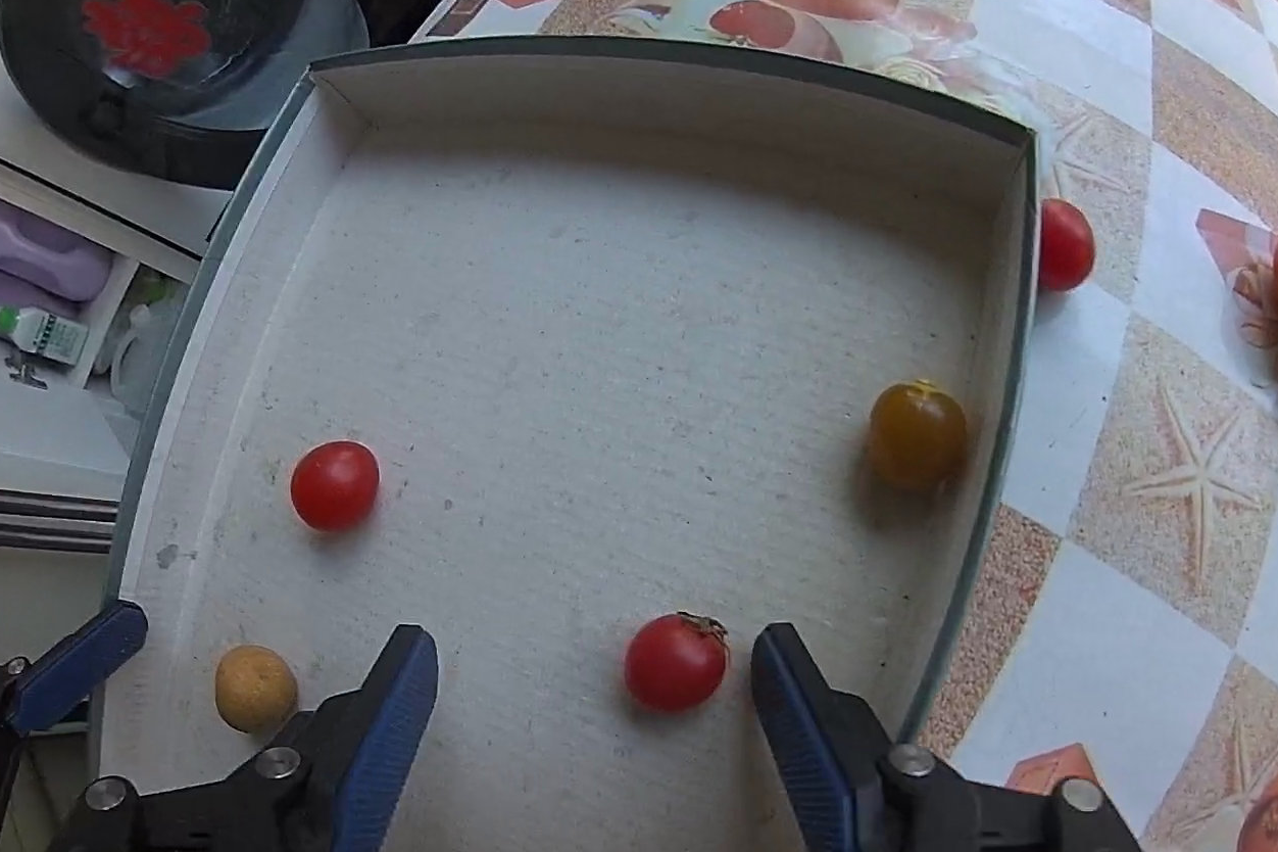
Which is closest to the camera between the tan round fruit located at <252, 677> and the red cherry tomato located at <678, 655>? the red cherry tomato
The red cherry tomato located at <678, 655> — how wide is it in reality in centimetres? 2.1cm
